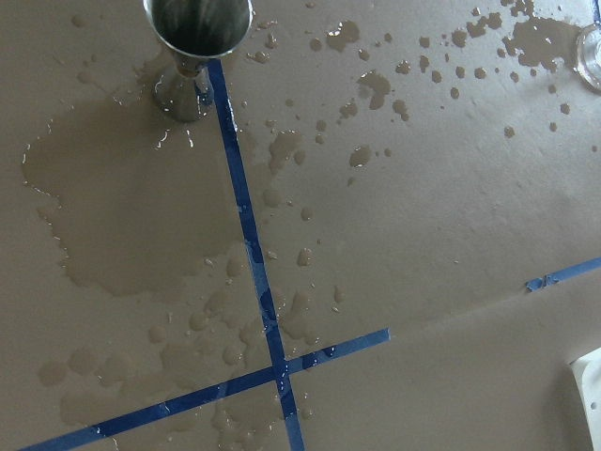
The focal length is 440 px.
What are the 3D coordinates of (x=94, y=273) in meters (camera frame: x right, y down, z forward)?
(-0.134, 0.030, 0.283)

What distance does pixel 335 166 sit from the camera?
1.120 feet

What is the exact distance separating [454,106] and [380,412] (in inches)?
10.38

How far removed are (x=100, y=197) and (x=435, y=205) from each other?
0.26 metres

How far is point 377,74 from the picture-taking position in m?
0.36

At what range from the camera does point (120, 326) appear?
28.7 cm

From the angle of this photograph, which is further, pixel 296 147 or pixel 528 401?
pixel 528 401

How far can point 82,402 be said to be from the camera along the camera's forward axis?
0.912 ft

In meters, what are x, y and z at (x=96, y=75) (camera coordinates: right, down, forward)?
(-0.135, -0.100, 0.288)

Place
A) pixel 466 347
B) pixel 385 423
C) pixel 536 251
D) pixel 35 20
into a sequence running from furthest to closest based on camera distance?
pixel 536 251 > pixel 466 347 > pixel 385 423 > pixel 35 20

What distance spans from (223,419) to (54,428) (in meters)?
0.10

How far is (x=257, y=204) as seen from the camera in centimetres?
32.0

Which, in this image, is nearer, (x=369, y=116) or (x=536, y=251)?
(x=369, y=116)

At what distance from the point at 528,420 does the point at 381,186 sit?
252 millimetres

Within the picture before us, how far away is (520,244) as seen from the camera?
1.304ft

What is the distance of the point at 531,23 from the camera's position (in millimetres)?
413

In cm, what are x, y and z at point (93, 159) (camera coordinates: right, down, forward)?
(-13.6, -4.5, 28.5)

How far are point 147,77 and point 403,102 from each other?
0.657 ft

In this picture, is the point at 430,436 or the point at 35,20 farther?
the point at 430,436

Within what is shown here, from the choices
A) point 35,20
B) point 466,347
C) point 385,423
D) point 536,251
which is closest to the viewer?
point 35,20

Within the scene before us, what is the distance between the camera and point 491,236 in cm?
38.7

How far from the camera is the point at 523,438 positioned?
0.39 m

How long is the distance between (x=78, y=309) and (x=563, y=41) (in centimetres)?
48.6
